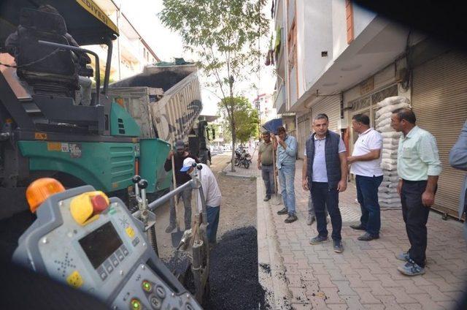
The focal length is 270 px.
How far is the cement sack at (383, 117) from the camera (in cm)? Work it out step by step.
Opposite edges: (375, 120), (391, 113)
Real size ≈ 32.6 cm
Size in the image = √((391 − 375)² + (120 − 113)²) = 17 px
Depth = focal length × real size ÷ size in the image = 270 × 32.6 ÷ 17 = 517.8 cm
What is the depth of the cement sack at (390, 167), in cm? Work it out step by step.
Opposite edges: (381, 165), (396, 168)
Real size ≈ 27.9 cm
Size in the image = √((396 − 381)² + (168 − 165)²) = 15 px
Depth = focal length × real size ÷ size in the image = 270 × 27.9 ÷ 15 = 502.2 cm
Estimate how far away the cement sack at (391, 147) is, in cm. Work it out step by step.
Opposite edges: (382, 146), (398, 146)
Real size ≈ 27.4 cm
Size in the image = 398 − 382 = 16 px
Depth = focal length × real size ÷ size in the image = 270 × 27.4 ÷ 16 = 462.4 cm
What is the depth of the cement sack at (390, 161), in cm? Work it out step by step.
Opposite edges: (381, 161), (396, 161)
Real size ≈ 27.0 cm
Size in the image = 396 − 381 = 15 px
Depth = focal length × real size ÷ size in the image = 270 × 27.0 ÷ 15 = 486.0 cm
